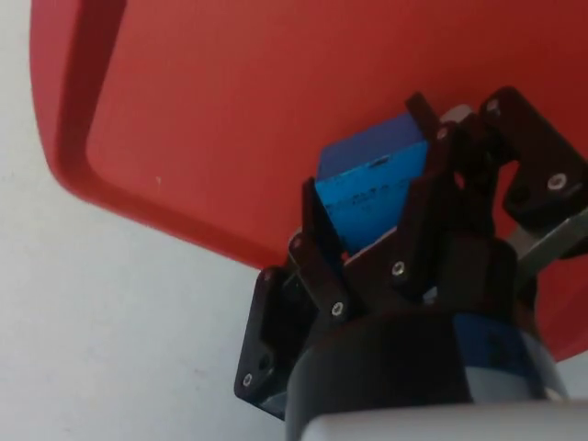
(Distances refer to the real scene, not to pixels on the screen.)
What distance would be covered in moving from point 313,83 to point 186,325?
0.198 metres

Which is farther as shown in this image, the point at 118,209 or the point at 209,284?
the point at 209,284

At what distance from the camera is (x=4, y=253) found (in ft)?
1.216

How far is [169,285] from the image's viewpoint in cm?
38.2

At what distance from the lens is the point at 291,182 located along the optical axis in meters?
0.335

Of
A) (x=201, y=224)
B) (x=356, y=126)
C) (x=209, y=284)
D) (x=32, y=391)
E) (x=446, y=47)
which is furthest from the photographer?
(x=32, y=391)

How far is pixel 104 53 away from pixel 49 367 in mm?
251

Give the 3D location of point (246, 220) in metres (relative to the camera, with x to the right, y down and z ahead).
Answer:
(-0.031, -0.006, 0.351)

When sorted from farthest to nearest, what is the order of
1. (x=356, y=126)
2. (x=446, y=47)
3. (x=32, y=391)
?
(x=32, y=391)
(x=356, y=126)
(x=446, y=47)

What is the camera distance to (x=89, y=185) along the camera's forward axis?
33.2 centimetres

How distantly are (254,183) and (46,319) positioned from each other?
0.622 feet

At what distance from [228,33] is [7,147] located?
0.149 m

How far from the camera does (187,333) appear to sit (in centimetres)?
40.5

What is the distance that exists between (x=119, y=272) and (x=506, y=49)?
0.272 meters

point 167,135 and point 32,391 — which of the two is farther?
point 32,391

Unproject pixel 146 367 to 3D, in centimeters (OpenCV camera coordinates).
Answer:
(-11.3, 10.4, 42.4)

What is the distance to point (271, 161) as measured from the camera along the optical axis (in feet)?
1.077

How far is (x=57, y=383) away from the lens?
43.6cm

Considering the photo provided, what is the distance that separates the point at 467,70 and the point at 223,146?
140mm

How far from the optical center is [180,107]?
31.2cm

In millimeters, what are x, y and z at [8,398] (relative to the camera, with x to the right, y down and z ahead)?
(-227, 133, 446)

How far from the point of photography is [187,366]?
42.2 cm

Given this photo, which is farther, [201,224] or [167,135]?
[201,224]
